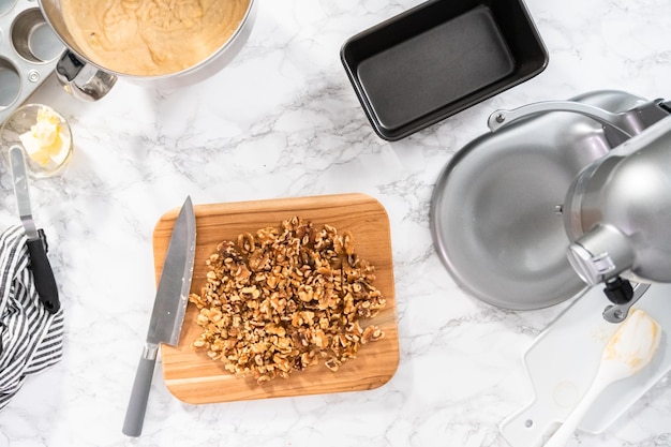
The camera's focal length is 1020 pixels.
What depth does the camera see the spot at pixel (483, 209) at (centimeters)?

138.8

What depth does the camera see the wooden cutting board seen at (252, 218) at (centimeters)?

137.1

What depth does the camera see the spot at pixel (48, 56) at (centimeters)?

139.4

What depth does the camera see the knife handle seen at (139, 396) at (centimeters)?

134.6

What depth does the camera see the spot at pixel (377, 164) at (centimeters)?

141.5

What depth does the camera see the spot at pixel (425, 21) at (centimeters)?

139.0

